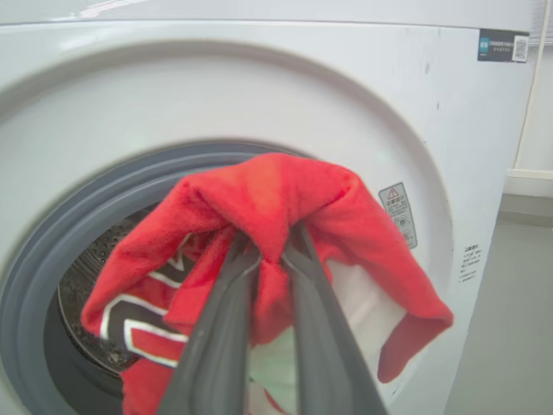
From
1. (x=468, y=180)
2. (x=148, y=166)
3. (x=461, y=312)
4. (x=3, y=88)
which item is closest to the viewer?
(x=3, y=88)

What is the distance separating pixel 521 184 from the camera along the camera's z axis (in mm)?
1729

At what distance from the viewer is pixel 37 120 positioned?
16.4 cm

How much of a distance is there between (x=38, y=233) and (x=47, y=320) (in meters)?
0.08

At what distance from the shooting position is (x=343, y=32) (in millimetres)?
186

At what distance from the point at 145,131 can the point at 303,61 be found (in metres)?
0.11

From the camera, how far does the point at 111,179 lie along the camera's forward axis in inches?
7.44

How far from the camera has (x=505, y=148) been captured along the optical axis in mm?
270

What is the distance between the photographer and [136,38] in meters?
0.15

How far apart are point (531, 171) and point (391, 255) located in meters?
2.21

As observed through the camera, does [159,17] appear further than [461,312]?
No

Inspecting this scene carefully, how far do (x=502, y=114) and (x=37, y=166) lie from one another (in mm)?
371

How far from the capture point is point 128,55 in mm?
157

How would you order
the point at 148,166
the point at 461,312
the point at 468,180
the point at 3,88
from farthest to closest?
1. the point at 461,312
2. the point at 468,180
3. the point at 148,166
4. the point at 3,88

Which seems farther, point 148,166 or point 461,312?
point 461,312

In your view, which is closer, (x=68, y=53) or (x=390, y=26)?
(x=68, y=53)

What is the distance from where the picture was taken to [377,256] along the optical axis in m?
0.11

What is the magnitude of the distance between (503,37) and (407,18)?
0.10 metres

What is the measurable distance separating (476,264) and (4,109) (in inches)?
16.91

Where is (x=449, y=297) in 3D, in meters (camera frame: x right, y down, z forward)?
(0.195, 0.103, 0.321)

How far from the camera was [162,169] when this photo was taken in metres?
0.20

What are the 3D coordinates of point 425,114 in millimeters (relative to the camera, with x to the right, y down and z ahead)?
(121, -75, 227)

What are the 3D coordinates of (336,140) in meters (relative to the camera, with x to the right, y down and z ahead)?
(0.048, -0.054, 0.229)
